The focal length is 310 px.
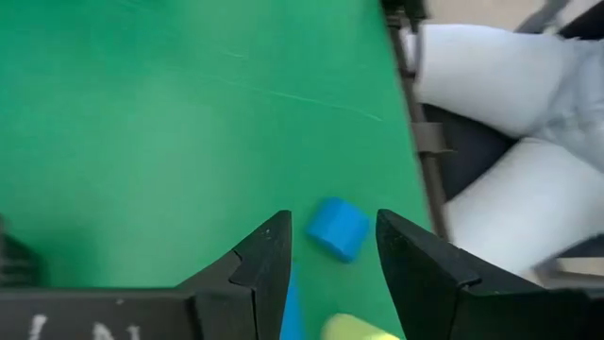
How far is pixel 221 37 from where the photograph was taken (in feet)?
0.757

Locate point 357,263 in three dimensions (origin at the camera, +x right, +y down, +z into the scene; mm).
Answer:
(35, 61, 204)

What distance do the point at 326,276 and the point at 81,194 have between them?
0.155m

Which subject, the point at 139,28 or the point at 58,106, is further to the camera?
the point at 139,28

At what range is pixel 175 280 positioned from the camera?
0.174 meters

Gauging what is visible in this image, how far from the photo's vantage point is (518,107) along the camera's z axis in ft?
1.872

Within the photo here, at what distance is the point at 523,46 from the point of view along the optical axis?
1.819ft

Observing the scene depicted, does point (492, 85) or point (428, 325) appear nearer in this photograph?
point (428, 325)

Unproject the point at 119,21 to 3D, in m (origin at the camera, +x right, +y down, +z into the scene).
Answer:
(-0.132, -0.108, 0.215)

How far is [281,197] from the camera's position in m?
0.204

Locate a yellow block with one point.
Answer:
(359, 328)

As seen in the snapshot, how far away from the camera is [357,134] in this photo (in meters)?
0.233

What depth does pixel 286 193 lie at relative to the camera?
0.206m

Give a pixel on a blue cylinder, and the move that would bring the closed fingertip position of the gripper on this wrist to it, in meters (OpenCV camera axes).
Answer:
(337,228), offset (0.010, 0.015, 0.082)

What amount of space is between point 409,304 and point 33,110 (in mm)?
231

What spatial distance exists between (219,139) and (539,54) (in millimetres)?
623

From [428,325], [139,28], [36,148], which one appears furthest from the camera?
[139,28]

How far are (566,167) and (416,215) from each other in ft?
1.533

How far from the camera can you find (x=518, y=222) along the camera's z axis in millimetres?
517
